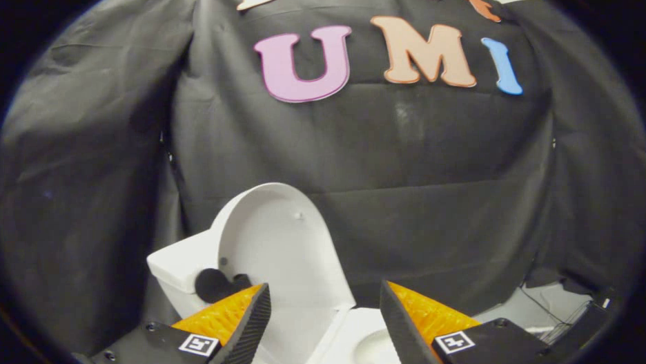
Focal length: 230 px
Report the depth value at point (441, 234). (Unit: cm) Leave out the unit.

69.8

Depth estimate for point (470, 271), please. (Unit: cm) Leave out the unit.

69.7

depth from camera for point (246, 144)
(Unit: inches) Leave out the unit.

26.4

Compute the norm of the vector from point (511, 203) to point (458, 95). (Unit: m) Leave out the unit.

0.538

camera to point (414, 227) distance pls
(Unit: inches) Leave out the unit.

27.4

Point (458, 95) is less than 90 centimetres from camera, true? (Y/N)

Y.

